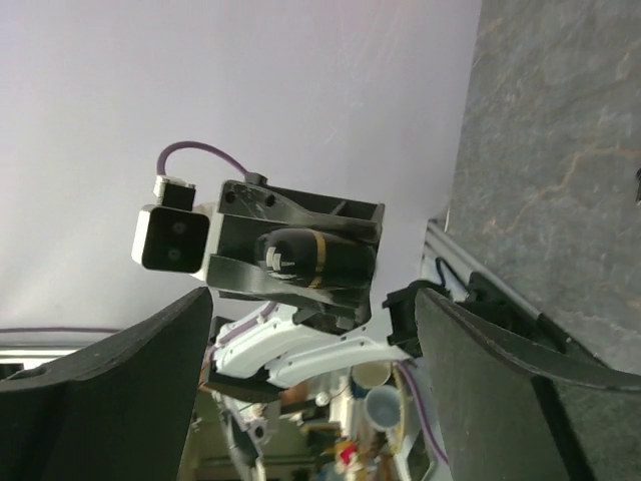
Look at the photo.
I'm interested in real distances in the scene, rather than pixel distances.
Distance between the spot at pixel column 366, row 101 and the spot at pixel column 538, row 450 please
68.4cm
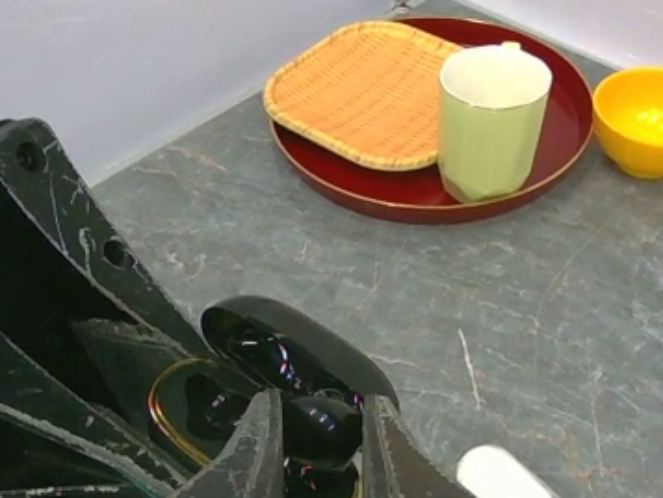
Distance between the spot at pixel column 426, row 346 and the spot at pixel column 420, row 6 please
53.2cm
